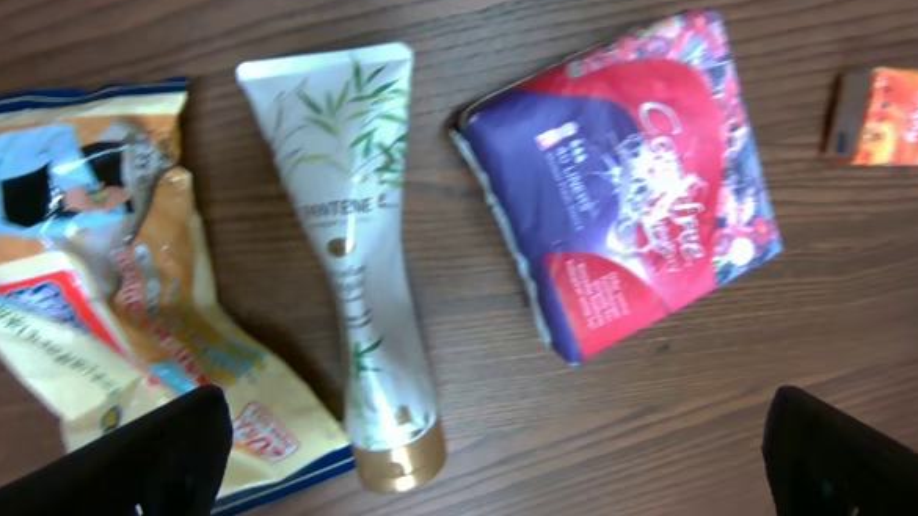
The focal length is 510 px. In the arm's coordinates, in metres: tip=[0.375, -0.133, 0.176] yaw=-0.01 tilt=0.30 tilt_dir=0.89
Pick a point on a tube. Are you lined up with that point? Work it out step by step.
Tube: pixel (327, 98)
Going straight down, the gripper lands at: (421, 222)
Gap right in the image ≈ -0.042 m
Gap up in the image ≈ 0.063 m
Image right, in the arm's axes = (cos(yaw), sin(yaw)) = (cos(-0.01), sin(-0.01)) = (1.000, -0.010)
Image up, in the arm's axes = (-sin(yaw), cos(yaw)) = (0.010, 1.000)
Move = gap right × image right + gap up × image up = -0.042 × (1.000, -0.010) + 0.063 × (0.010, 1.000) = (-0.041, 0.063) m
New position = tip + move = (0.375, -0.133) + (-0.041, 0.063) = (0.334, -0.070) m
Length of the move = √((-0.041)² + 0.063²) = 0.075 m
Lined up (within 0.02 m)? 0.075 ≥ 0.02, so no
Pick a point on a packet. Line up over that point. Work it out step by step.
Packet: pixel (606, 148)
Going straight down, the gripper lands at: (421, 222)
Gap right in the image ≈ 0.074 m
Gap up in the image ≈ 0.043 m
Image right, in the arm's axes = (cos(yaw), sin(yaw)) = (cos(-0.01), sin(-0.01)) = (1.000, -0.010)
Image up, in the arm's axes = (-sin(yaw), cos(yaw)) = (0.010, 1.000)
Move = gap right × image right + gap up × image up = 0.074 × (1.000, -0.010) + 0.043 × (0.010, 1.000) = (0.074, 0.042) m
New position = tip + move = (0.375, -0.133) + (0.074, 0.042) = (0.449, -0.091) m
Length of the move = √(0.074² + 0.042²) = 0.085 m
Already lined up (within 0.02 m)? 0.085 ≥ 0.02, so no
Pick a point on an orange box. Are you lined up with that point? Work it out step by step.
Orange box: pixel (910, 110)
Going straight down, the gripper lands at: (421, 222)
Gap right in the image ≈ 0.264 m
Gap up in the image ≈ 0.062 m
Image right, in the arm's axes = (cos(yaw), sin(yaw)) = (cos(-0.01), sin(-0.01)) = (1.000, -0.010)
Image up, in the arm's axes = (-sin(yaw), cos(yaw)) = (0.010, 1.000)
Move = gap right × image right + gap up × image up = 0.264 × (1.000, -0.010) + 0.062 × (0.010, 1.000) = (0.265, 0.059) m
New position = tip + move = (0.375, -0.133) + (0.265, 0.059) = (0.640, -0.074) m
Length of the move = √(0.265² + 0.059²) = 0.271 m
Lined up (within 0.02 m)? 0.271 ≥ 0.02, so no
